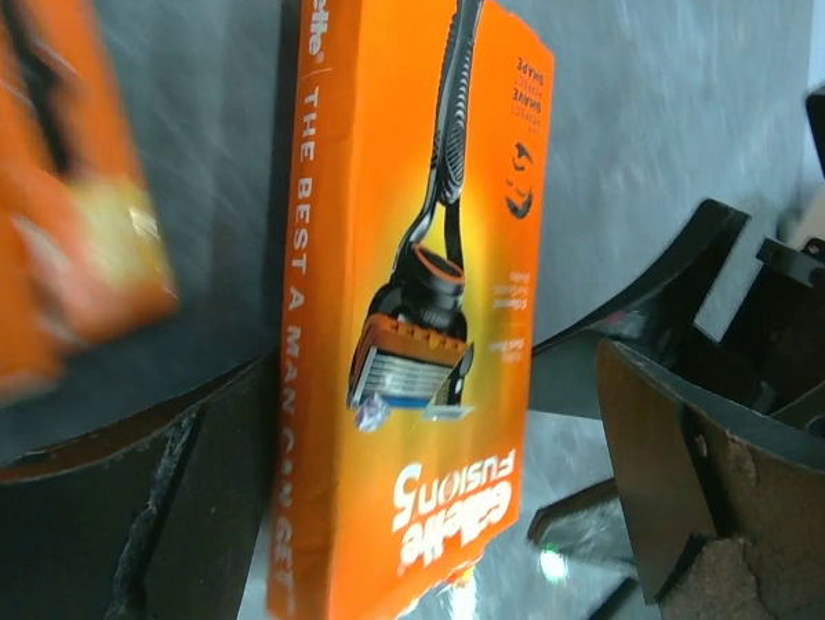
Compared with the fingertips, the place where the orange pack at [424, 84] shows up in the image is higher.
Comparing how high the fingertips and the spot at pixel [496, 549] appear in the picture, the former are higher.
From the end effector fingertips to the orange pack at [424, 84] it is 72 mm.
